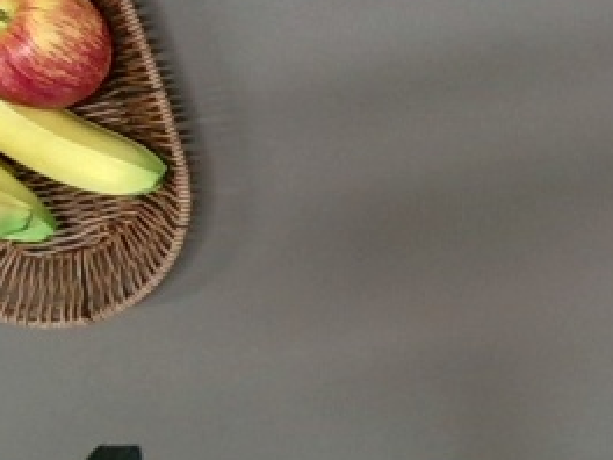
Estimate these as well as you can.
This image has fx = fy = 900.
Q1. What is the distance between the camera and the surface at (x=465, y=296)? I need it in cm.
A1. That's 61.6 cm.

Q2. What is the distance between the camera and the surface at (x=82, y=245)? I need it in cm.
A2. That's 63.1 cm.

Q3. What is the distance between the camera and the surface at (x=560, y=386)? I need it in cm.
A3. That's 63.3 cm.

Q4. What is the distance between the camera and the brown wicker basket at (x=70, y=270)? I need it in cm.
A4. That's 63.3 cm.

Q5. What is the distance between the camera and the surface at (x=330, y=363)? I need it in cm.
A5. That's 65.2 cm.

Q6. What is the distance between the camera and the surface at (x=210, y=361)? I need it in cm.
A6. That's 66.5 cm.

